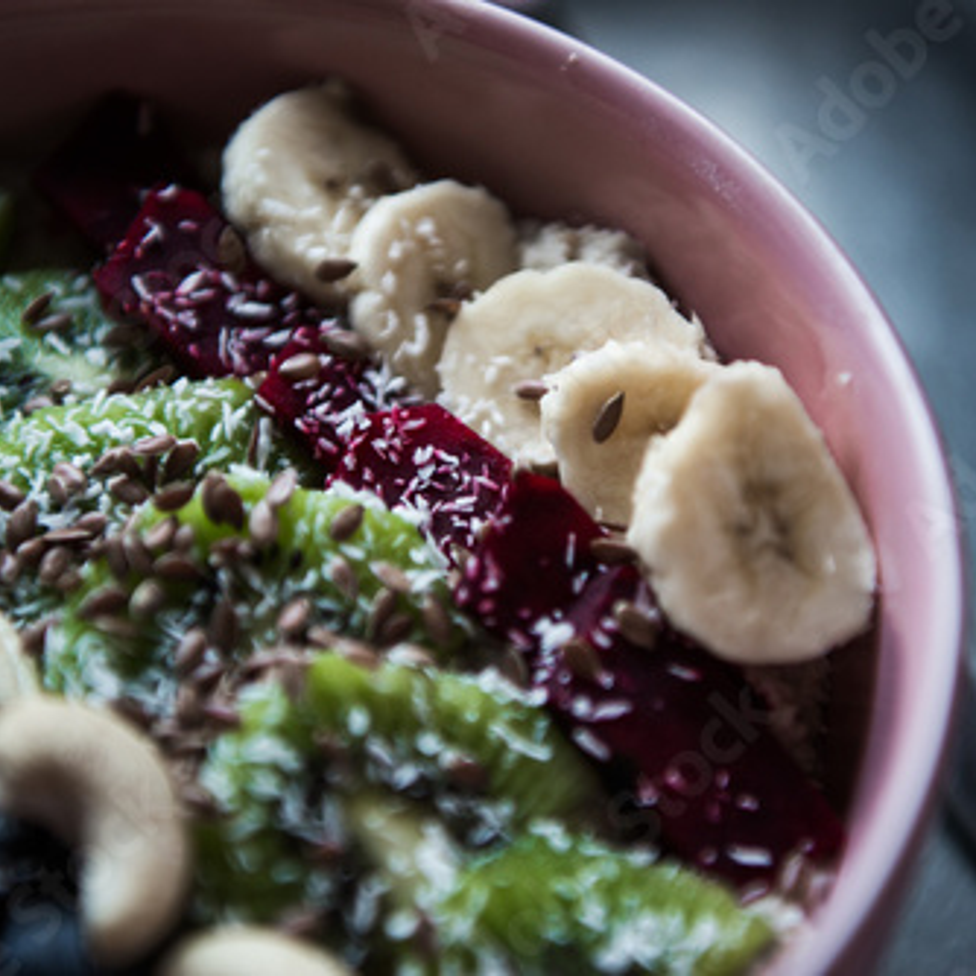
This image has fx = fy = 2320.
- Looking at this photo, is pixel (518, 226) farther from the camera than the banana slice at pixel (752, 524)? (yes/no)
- yes
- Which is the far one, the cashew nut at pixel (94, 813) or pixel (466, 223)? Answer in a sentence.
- Pixel (466, 223) sits farther back.
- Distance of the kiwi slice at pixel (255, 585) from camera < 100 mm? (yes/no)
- no
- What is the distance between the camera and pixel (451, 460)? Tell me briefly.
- Estimated at 263 mm.
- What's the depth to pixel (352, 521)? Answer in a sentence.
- It's roughly 251 mm from the lens.
